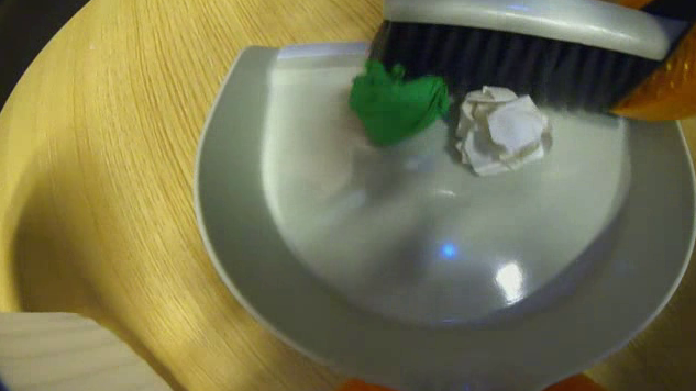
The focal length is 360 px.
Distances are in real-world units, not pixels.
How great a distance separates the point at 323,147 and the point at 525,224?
0.11 metres

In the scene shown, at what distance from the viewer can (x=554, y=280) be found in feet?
0.45

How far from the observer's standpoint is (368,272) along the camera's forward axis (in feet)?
0.51

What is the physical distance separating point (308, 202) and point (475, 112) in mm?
93

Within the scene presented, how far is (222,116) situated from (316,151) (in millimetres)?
51

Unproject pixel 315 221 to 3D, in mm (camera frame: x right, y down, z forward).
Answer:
(-16, 14, 167)

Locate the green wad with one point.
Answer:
[395,107]

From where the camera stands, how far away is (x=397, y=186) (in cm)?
16.2

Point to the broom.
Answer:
(526,40)

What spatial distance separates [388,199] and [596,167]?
10.6 centimetres

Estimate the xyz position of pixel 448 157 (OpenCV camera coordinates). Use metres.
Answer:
(0.047, -0.021, 0.159)

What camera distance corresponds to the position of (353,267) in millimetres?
158

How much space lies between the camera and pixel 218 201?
144 mm

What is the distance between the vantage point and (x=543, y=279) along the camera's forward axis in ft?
0.45

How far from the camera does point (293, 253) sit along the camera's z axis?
0.539 feet

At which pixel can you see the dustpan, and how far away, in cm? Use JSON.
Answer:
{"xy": [450, 244], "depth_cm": 15.1}

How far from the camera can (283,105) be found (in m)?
0.18

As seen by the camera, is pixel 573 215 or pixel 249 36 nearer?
pixel 573 215

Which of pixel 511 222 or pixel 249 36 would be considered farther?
pixel 249 36

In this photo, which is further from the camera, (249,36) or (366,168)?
(249,36)
